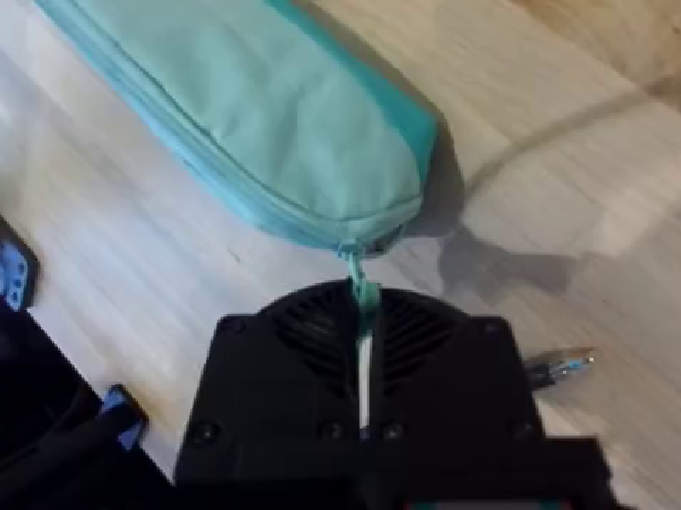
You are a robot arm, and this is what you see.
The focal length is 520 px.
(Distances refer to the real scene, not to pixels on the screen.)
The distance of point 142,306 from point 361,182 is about 28cm.
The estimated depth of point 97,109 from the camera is 38cm.
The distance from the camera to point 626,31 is 20cm.
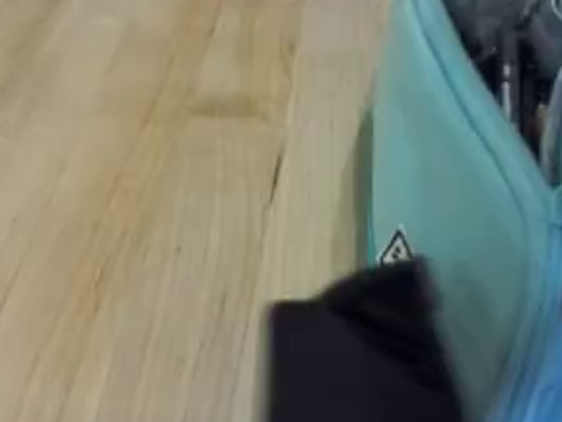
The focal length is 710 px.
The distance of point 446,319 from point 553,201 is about 6cm.
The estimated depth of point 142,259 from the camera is 29cm.
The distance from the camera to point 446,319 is 23cm.
